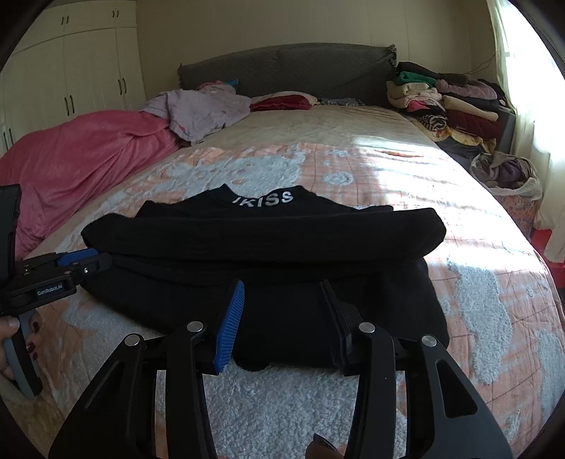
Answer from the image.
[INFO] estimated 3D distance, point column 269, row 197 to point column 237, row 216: 57 millimeters.
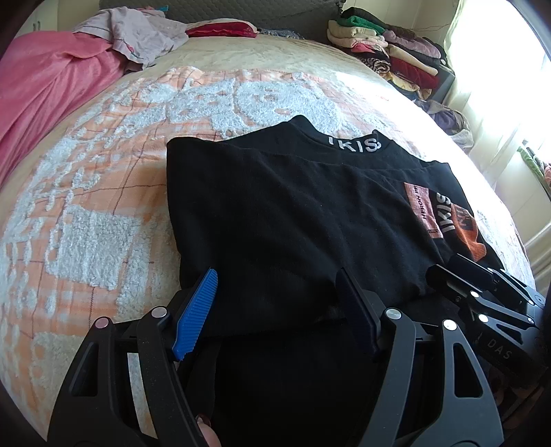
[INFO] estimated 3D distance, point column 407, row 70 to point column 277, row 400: 1857 millimeters.
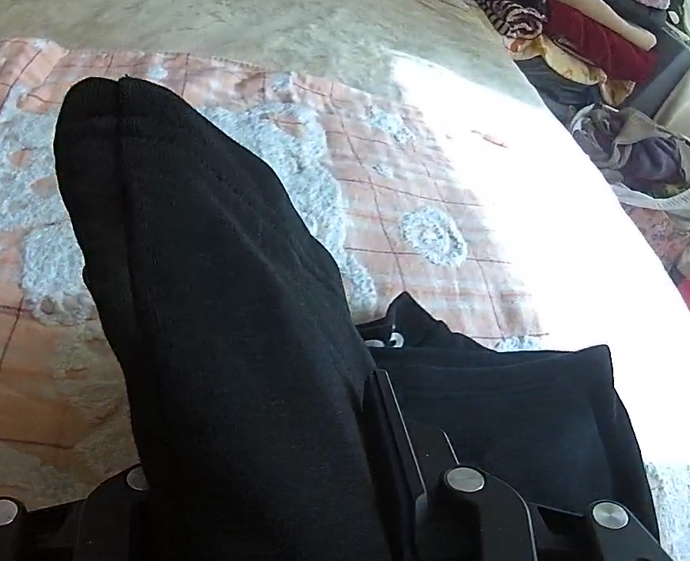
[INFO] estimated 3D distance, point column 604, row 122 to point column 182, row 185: 1612 millimeters.
